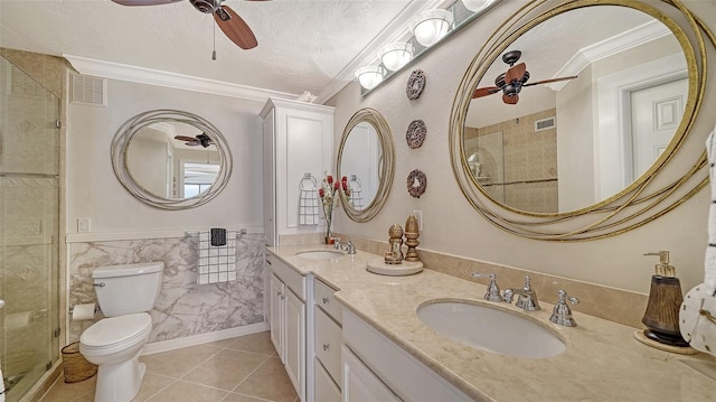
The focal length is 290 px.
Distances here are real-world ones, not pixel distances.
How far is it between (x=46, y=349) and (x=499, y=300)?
3.01 meters

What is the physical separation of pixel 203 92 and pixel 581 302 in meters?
3.16

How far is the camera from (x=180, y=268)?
2.60m

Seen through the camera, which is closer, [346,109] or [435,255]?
[435,255]

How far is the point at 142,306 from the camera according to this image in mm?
2232

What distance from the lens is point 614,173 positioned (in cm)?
89

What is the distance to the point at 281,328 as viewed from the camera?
6.81 ft

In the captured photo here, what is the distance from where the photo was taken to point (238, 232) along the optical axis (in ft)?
9.25

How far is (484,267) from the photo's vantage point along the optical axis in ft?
4.20

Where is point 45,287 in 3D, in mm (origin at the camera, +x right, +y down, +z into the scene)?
(-2275, 627, 2090)

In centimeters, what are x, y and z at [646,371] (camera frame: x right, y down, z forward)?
(63, 37, 62)

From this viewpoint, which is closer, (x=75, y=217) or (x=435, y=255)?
(x=435, y=255)

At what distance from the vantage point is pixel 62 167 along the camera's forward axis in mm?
2248

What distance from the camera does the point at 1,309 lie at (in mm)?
1762

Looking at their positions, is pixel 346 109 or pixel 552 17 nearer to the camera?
pixel 552 17

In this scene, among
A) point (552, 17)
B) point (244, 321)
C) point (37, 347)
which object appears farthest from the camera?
point (244, 321)

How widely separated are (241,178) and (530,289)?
8.63ft

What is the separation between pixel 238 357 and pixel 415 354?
2.22 metres

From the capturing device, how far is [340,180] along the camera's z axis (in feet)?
8.53

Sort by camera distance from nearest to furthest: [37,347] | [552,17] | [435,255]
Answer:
[552,17] < [435,255] < [37,347]

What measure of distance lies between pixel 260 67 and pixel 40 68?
1.62 meters

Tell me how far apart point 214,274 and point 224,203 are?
674mm

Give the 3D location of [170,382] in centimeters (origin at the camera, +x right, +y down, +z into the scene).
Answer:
(-135, 130, 207)
